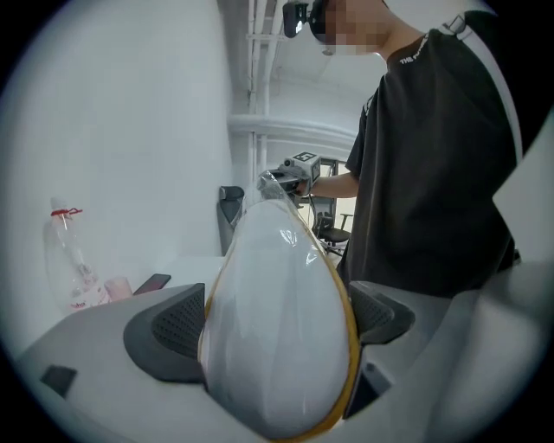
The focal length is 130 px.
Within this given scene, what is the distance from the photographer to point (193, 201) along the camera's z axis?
0.744 meters

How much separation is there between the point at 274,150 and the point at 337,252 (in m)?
2.081

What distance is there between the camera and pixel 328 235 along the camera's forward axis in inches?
75.95

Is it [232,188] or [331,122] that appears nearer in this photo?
[232,188]

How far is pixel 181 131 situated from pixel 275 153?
71.26 inches

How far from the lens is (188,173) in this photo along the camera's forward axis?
0.651m

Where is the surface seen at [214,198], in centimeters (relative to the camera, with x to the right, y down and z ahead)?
(-61.4, -22.2, 118.0)

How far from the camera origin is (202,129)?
77.1cm

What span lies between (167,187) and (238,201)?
1116 mm

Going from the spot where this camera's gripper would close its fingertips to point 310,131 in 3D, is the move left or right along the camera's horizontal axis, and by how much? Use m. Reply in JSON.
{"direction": "right", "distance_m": 0.488}

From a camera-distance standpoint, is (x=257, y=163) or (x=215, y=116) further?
(x=257, y=163)

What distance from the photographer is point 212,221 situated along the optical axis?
114.2 centimetres

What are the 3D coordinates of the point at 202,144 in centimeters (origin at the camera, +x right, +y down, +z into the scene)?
(-55.5, -57.1, 79.8)

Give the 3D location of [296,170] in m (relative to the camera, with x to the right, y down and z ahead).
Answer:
(0.048, -0.130, 0.319)

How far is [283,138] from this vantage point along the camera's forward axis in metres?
2.020

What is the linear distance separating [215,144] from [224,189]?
0.474m

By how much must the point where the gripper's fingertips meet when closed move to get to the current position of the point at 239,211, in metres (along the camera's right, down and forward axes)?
(-0.461, -0.171, 1.395)

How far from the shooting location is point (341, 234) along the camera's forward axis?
1.996 m

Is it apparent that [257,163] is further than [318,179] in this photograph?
Yes

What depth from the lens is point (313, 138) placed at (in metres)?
2.076

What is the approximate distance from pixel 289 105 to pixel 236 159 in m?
1.328

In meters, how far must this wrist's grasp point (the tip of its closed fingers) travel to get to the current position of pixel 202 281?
0.417

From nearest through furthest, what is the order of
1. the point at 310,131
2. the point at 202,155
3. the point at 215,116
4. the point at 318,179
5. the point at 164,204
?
the point at 318,179 < the point at 164,204 < the point at 202,155 < the point at 215,116 < the point at 310,131

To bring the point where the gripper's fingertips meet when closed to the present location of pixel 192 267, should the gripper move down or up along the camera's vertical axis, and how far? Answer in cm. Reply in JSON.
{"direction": "down", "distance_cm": 13.9}

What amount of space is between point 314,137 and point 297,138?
32.6 centimetres

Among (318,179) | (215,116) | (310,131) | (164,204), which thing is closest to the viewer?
(318,179)

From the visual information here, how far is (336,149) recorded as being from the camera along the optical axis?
2.288 meters
